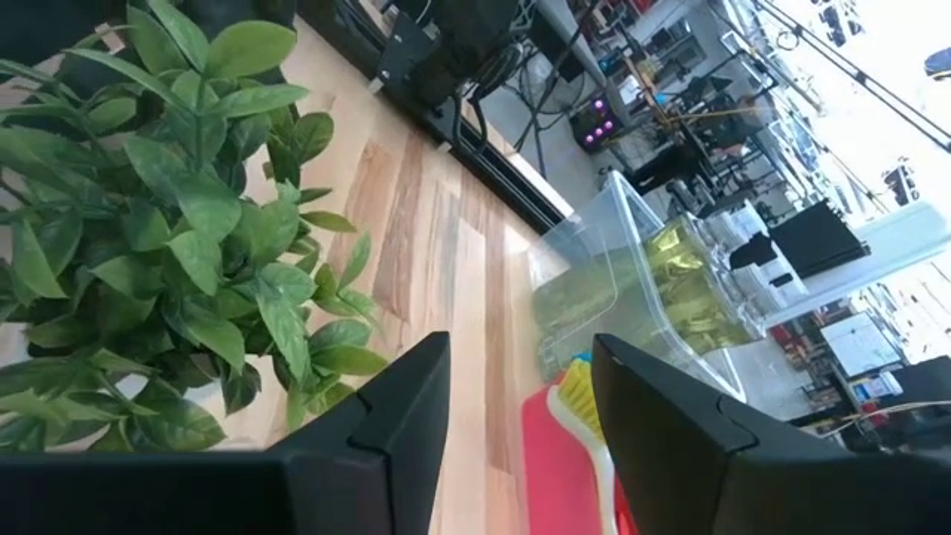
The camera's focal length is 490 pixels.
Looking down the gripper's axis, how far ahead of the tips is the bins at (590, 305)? about 361 mm
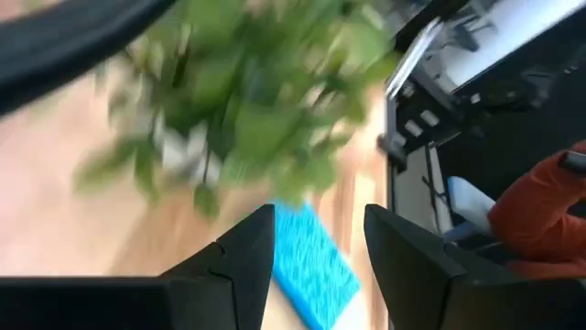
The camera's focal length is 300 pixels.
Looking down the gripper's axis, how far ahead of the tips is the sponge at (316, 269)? about 95 mm
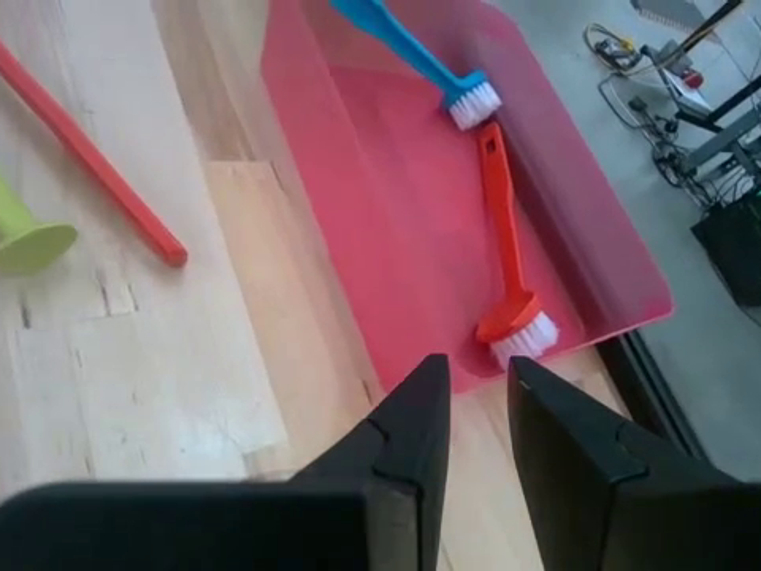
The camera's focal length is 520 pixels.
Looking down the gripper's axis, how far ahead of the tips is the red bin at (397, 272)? about 128 mm
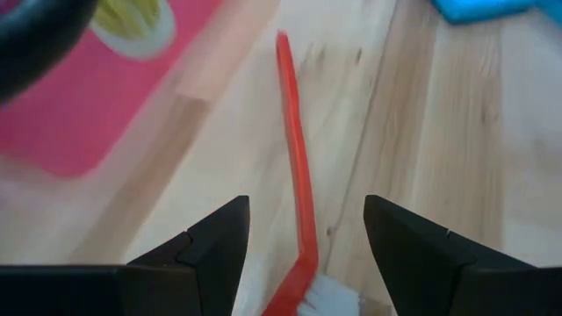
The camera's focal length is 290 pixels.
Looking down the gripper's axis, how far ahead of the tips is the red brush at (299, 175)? about 51 mm
